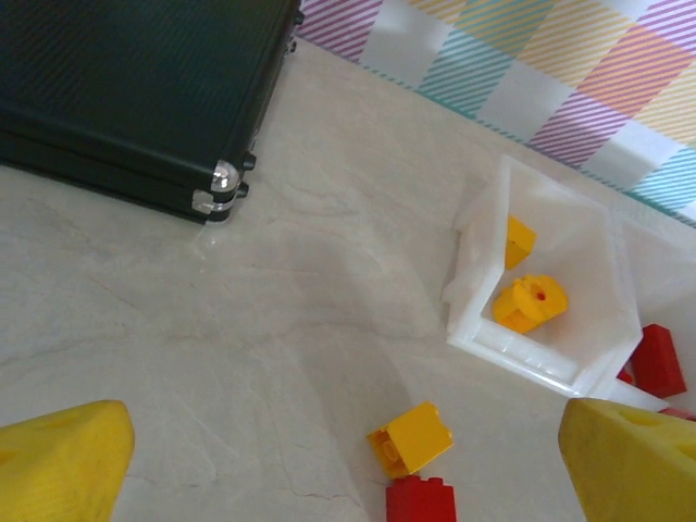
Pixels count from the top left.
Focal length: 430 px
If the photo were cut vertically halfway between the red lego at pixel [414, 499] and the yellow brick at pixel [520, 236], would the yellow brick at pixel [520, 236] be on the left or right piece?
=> right
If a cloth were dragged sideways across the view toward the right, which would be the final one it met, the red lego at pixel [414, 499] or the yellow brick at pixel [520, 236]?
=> the yellow brick
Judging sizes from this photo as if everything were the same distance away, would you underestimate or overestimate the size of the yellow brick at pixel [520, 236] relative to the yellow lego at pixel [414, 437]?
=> underestimate
